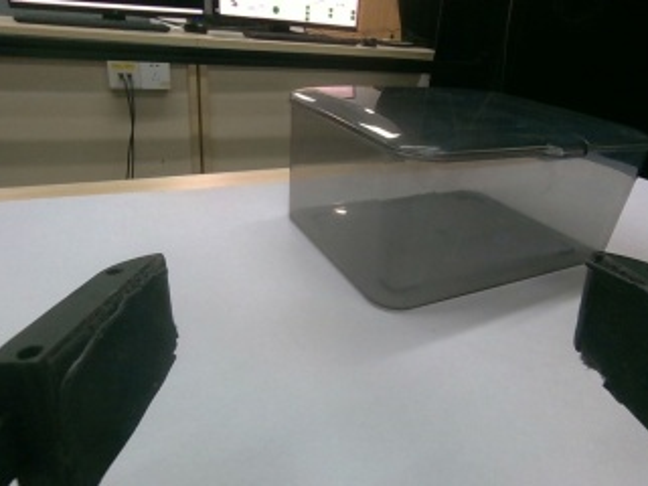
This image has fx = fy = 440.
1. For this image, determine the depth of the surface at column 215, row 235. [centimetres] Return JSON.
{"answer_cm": 33.7}
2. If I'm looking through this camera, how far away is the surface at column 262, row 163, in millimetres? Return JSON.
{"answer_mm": 1653}
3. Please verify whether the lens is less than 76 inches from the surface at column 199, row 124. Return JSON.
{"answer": true}
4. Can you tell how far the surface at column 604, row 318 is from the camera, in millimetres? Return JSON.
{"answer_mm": 85}
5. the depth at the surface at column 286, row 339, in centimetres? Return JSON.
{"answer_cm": 23.9}
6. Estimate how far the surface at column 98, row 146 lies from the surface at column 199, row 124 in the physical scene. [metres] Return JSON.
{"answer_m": 0.318}
